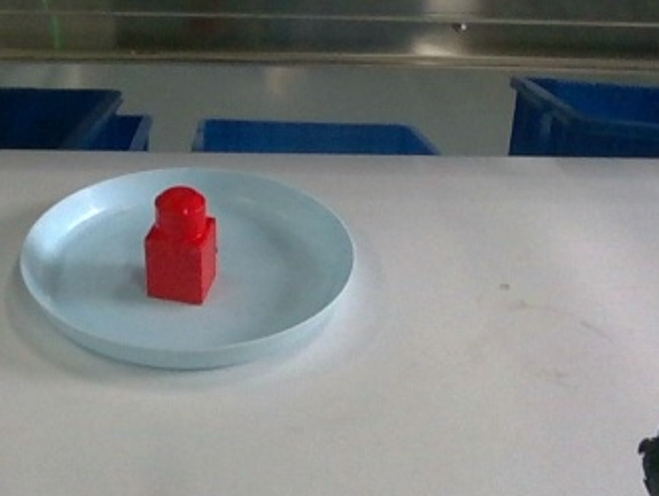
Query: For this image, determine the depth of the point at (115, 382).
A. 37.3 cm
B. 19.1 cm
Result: A
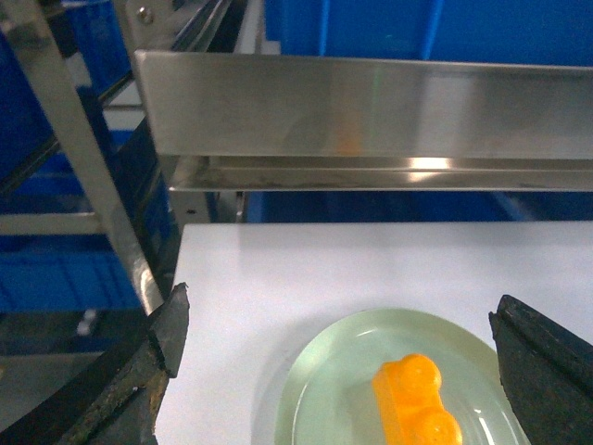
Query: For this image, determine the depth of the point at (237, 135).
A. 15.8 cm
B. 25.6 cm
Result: B
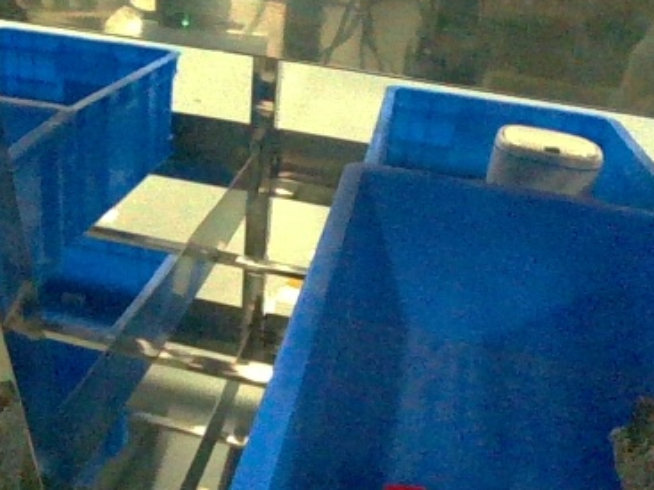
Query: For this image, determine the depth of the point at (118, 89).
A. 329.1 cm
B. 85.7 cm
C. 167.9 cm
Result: B
